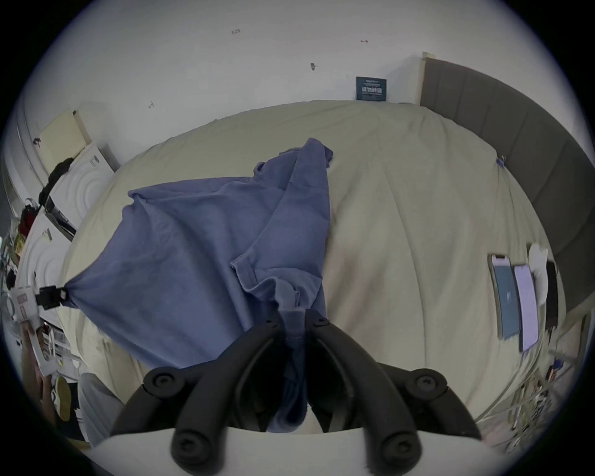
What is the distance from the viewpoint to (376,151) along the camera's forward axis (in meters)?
0.340

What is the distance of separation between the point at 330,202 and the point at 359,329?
188mm

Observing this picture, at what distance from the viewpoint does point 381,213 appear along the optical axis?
0.247m

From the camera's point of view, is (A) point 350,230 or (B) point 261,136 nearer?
(A) point 350,230

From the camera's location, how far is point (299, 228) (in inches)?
7.68

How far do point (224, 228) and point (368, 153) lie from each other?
0.324 m

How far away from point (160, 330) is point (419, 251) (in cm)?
36.4

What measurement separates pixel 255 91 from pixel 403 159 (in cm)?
85.6

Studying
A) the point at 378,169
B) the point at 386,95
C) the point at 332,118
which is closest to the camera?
the point at 378,169

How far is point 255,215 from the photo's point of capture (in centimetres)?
24.0

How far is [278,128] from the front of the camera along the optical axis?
1.569 ft

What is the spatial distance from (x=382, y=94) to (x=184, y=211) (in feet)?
3.609

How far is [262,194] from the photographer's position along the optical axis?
10.04 inches

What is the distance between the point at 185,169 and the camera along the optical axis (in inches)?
16.69

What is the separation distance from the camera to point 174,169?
1.468ft

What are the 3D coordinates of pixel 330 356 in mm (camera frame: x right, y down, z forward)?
(14, 51, 64)

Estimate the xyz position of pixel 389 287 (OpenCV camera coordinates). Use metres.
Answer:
(0.111, 0.059, 0.189)

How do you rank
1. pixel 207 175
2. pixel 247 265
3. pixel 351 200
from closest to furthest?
pixel 247 265, pixel 351 200, pixel 207 175

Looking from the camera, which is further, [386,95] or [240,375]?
[386,95]

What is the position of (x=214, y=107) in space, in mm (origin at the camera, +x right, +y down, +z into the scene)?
(-470, -743, 749)

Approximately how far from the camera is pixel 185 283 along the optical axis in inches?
7.87

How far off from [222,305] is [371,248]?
0.657ft

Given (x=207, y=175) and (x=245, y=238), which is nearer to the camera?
(x=245, y=238)
